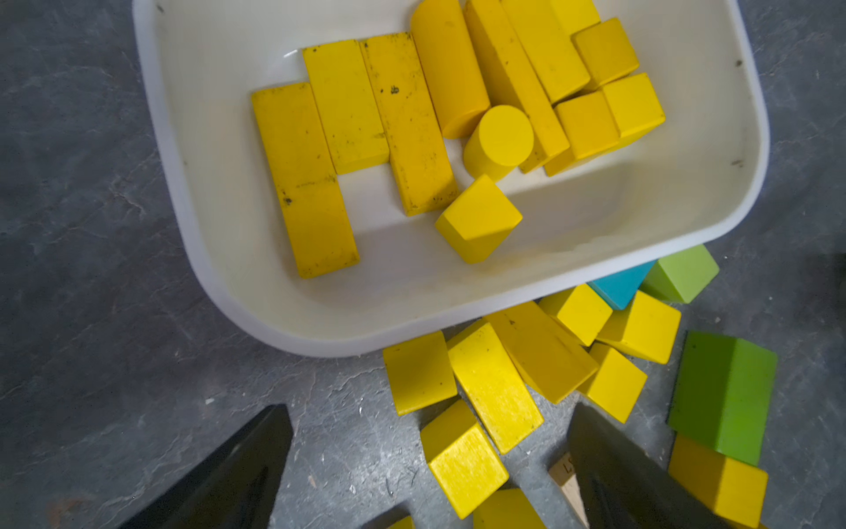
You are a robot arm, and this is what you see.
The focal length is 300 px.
If y grows downward from the top of the photo, does the yellow bar near <339, 80> have a bigger y than the yellow block near <318, 228>? -> no
Reading the photo row by row from the top, which of the yellow bar near <339, 80> or the yellow block near <318, 228> would you reach first? -> the yellow bar
